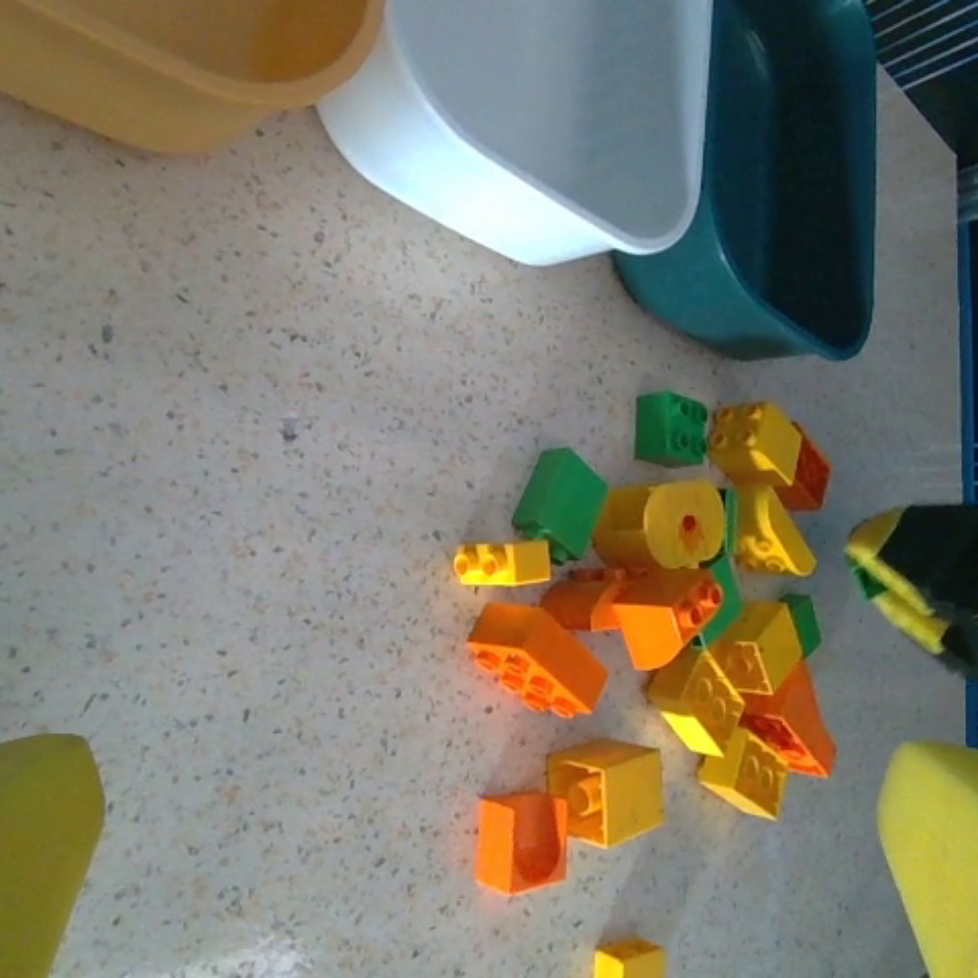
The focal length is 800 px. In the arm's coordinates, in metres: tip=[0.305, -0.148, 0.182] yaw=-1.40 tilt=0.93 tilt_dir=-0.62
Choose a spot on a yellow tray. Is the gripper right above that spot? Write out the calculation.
Yellow tray: at (172, 76)
Spot straight below the gripper: (68, 668)
Error right in the image ≈ -0.005 m (as if seen from straight overhead; perspective puts the point's pixel right of the landing spot)
Error up in the image ≈ 0.140 m
Image right, in the arm's axes = (cos(yaw), sin(yaw)) = (cos(-1.40), sin(-1.40)) = (0.170, -0.985)
Image up, in the arm's axes = (-sin(yaw), cos(yaw)) = (0.985, 0.170)
Move = error right × image right + error up × image up = -0.005 × (0.170, -0.985) + 0.140 × (0.985, 0.170) = (0.137, 0.029) m
Goal = tip + move = (0.305, -0.148) + (0.137, 0.029) = (0.442, -0.119) m
Length of the move = √(0.137² + 0.029²) = 0.140 m
Lined up (within 0.02 m)? 0.140 ≥ 0.02, so no
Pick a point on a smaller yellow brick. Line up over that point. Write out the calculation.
Smaller yellow brick: at (498, 565)
Spot straight below the gripper: (68, 668)
Error right in the image ≈ 0.136 m
Error up in the image ≈ 0.031 m
Image right, in the arm's axes = (cos(yaw), sin(yaw)) = (cos(-1.40), sin(-1.40)) = (0.170, -0.985)
Image up, in the arm's axes = (-sin(yaw), cos(yaw)) = (0.985, 0.170)
Move = error right × image right + error up × image up = 0.136 × (0.170, -0.985) + 0.031 × (0.985, 0.170) = (0.054, -0.129) m
Goal = tip + move = (0.305, -0.148) + (0.054, -0.129) = (0.359, -0.277) m
Length of the move = √(0.054² + (-0.129)²) = 0.140 m
Lined up before the move (within 0.02 m)? 0.140 ≥ 0.02, so no
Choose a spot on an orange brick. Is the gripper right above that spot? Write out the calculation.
Orange brick: at (520, 642)
Spot straight below the gripper: (68, 668)
Error right in the image ≈ 0.147 m
Error up in the image ≈ 0.003 m
Image right, in the arm's axes = (cos(yaw), sin(yaw)) = (cos(-1.40), sin(-1.40)) = (0.170, -0.985)
Image up, in the arm's axes = (-sin(yaw), cos(yaw)) = (0.985, 0.170)
Move = error right × image right + error up × image up = 0.147 × (0.170, -0.985) + 0.003 × (0.985, 0.170) = (0.028, -0.144) m
Goal = tip + move = (0.305, -0.148) + (0.028, -0.144) = (0.333, -0.292) m
Length of the move = √(0.028² + (-0.144)²) = 0.147 m
Lined up (within 0.02 m)? 0.147 ≥ 0.02, so no
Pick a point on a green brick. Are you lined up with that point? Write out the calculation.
Green brick: at (561, 508)
Spot straight below the gripper: (68, 668)
Error right in the image ≈ 0.181 m
Error up in the image ≈ 0.056 m
Image right, in the arm's axes = (cos(yaw), sin(yaw)) = (cos(-1.40), sin(-1.40)) = (0.170, -0.985)
Image up, in the arm's axes = (-sin(yaw), cos(yaw)) = (0.985, 0.170)
Move = error right × image right + error up × image up = 0.181 × (0.170, -0.985) + 0.056 × (0.985, 0.170) = (0.086, -0.169) m
Goal = tip + move = (0.305, -0.148) + (0.086, -0.169) = (0.391, -0.317) m
Length of the move = √(0.086² + (-0.169)²) = 0.190 m
Lined up (within 0.02 m)? 0.190 ≥ 0.02, so no
